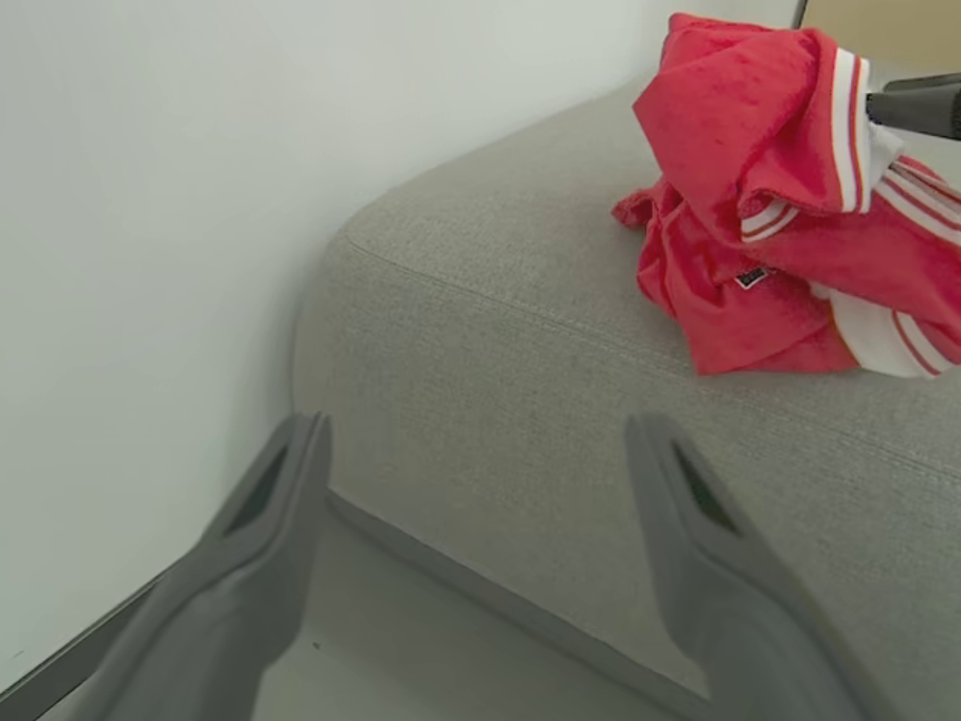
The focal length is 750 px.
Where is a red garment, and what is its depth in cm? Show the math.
Position in the image: (818, 248)
Endpoints: (791, 370), (830, 40)
Size in pixels = sqrt((830 - 791)**2 + (370 - 40)**2) = 332 px
Real size ~ 17.0 cm
Depth = focal length * real size / size in pixels = 750 * 17.0 / 332 = 38.4 cm
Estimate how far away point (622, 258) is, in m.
0.478
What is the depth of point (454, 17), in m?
0.649
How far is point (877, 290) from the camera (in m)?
0.357
